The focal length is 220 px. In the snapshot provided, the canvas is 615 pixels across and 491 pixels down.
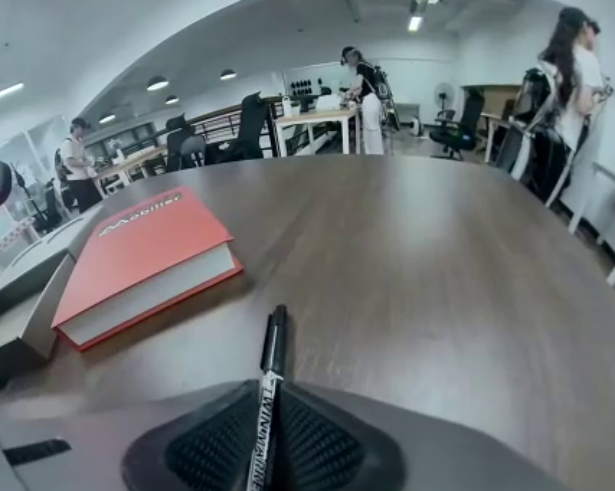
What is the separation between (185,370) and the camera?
4.29 inches

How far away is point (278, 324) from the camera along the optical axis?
129 millimetres

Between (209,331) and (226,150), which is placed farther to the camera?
(226,150)

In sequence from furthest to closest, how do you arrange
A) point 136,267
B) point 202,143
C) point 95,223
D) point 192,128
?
point 192,128
point 202,143
point 95,223
point 136,267

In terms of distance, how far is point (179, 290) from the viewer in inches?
6.37

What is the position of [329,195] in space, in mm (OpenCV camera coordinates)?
(31, -71, 310)

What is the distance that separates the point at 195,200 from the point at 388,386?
10.63 inches

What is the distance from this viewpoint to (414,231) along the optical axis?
222 millimetres

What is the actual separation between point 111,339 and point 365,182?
37.8 centimetres

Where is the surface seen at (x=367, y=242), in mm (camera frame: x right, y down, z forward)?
(58, -3, 210)

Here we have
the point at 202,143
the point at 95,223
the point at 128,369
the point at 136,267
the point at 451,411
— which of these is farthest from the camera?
the point at 202,143

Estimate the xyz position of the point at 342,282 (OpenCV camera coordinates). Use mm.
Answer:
(27, 29, 168)

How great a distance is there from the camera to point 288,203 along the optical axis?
300 mm

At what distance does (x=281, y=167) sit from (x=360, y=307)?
1.267 feet

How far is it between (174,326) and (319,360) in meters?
0.112

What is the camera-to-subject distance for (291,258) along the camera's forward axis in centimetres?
19.8

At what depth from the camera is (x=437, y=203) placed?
0.895 ft

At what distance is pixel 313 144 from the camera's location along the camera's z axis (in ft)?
11.320

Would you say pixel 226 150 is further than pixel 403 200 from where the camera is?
Yes

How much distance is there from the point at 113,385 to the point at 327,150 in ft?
14.088

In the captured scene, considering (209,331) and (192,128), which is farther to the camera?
(192,128)

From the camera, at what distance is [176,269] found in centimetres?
15.6

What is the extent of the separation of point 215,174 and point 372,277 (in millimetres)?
467
